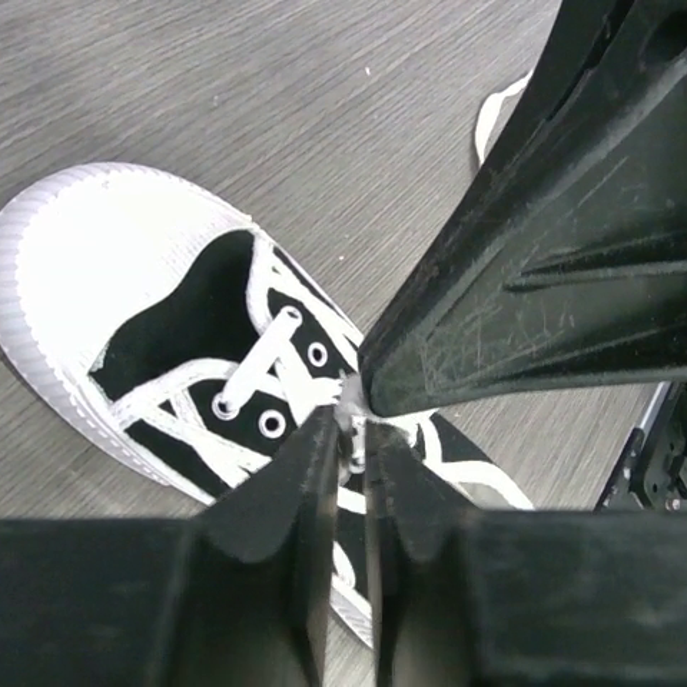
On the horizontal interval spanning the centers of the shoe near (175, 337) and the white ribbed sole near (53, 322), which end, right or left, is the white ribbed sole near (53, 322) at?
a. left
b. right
a
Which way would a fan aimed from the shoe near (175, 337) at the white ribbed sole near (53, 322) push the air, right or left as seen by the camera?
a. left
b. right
a
